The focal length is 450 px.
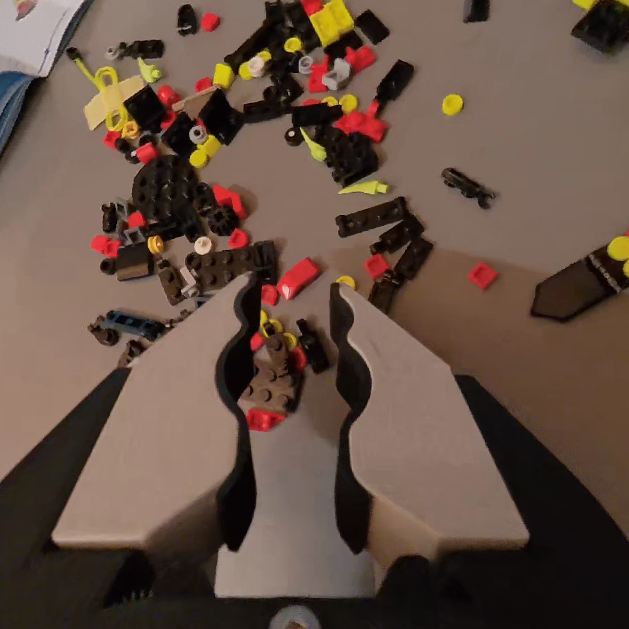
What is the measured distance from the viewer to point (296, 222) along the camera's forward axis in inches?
7.60

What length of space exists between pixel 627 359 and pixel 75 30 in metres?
0.31

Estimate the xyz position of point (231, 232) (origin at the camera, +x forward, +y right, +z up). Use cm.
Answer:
(19.5, -3.7, 3.6)

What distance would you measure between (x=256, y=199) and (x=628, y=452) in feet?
0.55

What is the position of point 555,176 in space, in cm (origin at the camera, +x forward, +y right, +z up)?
(17.5, 9.1, 5.3)

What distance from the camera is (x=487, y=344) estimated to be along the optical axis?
6.54 inches

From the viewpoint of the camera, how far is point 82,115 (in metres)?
0.23

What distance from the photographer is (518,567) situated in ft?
0.20

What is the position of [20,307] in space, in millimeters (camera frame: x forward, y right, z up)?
(213, -143, 4)

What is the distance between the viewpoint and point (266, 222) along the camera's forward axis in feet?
0.64

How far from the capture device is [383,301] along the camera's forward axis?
0.17 m

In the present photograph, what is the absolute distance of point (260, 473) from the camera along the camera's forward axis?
6.79 inches

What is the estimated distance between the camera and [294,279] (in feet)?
0.59

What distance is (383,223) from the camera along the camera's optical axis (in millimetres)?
182
